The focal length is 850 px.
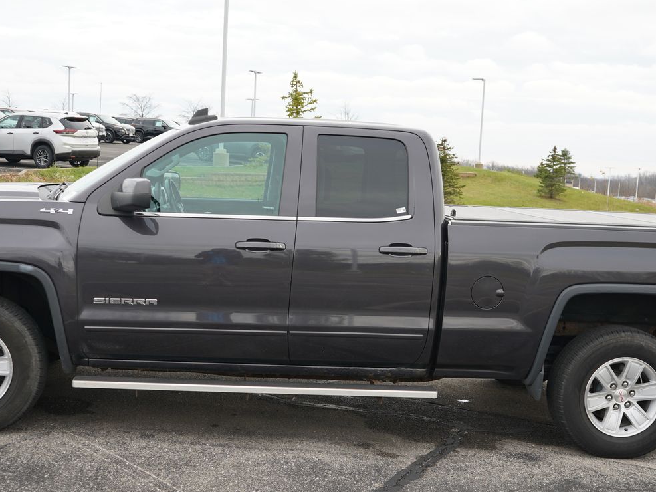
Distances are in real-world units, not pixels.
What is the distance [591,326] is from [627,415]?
1.98 feet

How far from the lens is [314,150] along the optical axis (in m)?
5.15

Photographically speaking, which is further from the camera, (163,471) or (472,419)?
(472,419)

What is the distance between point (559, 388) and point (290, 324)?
1683 millimetres

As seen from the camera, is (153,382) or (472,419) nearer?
(153,382)

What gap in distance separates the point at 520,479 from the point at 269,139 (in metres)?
2.46

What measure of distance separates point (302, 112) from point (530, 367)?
29.4 meters

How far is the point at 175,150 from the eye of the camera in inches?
201

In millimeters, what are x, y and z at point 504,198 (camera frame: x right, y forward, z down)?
(10162, 49317, -2736)

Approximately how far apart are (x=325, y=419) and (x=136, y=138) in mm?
46037

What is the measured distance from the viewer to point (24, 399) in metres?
4.89

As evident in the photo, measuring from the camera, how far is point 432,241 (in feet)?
16.4

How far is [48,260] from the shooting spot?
4840mm

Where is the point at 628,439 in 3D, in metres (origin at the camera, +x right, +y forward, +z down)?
(1.82, 5.16, 1.17)

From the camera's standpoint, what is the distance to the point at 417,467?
191 inches

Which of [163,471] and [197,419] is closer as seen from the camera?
[163,471]

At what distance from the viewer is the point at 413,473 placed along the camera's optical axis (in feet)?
15.6

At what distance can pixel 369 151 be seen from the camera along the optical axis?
17.1 ft

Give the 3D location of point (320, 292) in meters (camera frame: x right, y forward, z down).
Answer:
(-0.04, 4.95, 0.27)

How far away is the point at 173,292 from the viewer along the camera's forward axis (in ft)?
16.0

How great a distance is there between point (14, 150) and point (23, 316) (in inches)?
899
